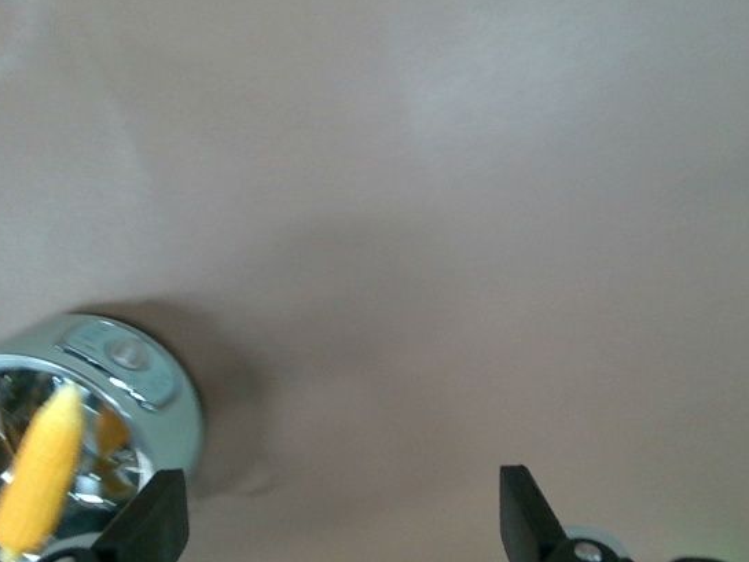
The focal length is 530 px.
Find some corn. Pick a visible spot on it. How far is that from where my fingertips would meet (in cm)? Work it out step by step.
Where the fingertips would meet: at (346, 473), depth ≈ 16.4 cm
Corn: at (25, 518), depth ≈ 47.7 cm
Ahead = object depth - fingertip depth = 47.7 - 16.4 = 31.3 cm
Right of the fingertips ≈ -31.2 cm
Down from the fingertips ≈ 15.7 cm
Distance = √(ahead² + right² + down²) = √(31.3² + (-31.2)² + 15.7²) = 46.9 cm
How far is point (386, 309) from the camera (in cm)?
58.2
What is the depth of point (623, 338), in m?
0.575
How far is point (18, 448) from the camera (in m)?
0.550
